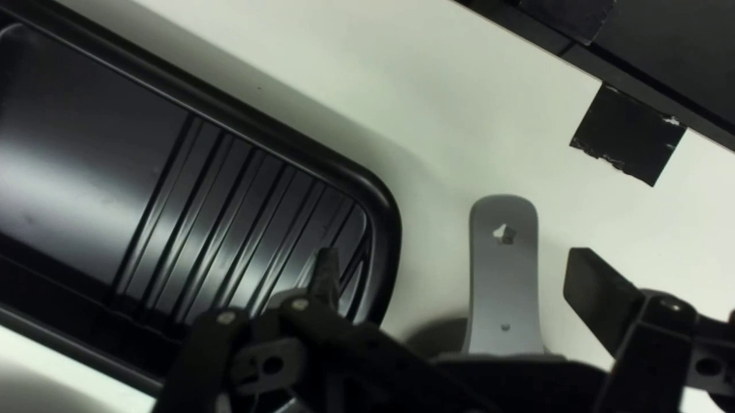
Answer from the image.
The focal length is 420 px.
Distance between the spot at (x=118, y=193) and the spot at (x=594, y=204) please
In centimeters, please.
Approximately 26 centimeters.
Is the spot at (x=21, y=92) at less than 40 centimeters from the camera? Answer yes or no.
Yes.
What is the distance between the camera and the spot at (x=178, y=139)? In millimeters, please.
Approximately 222 millimeters.
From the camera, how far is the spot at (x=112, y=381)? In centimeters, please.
Approximately 25 centimeters.
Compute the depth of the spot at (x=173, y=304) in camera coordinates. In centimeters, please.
Approximately 24 centimeters.
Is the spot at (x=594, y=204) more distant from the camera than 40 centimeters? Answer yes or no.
No.
